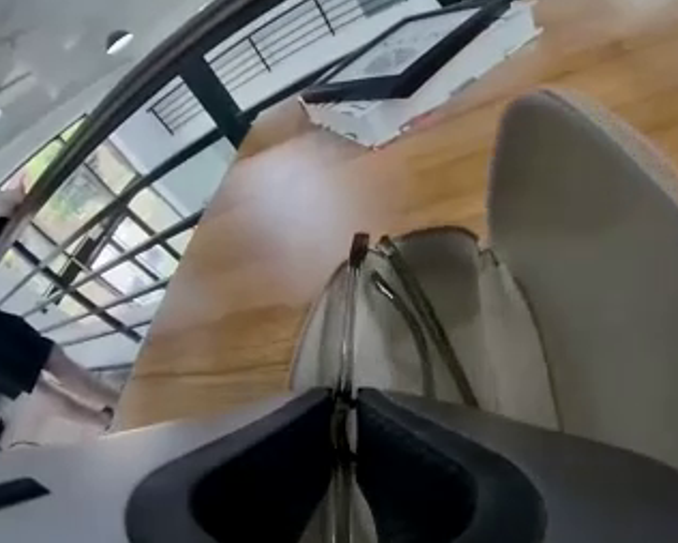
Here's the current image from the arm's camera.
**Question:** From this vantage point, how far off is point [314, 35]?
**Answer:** It's about 4626 mm away.

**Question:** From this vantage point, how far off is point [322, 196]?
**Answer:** It's about 257 mm away.

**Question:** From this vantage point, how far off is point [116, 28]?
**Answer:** It's about 4082 mm away.

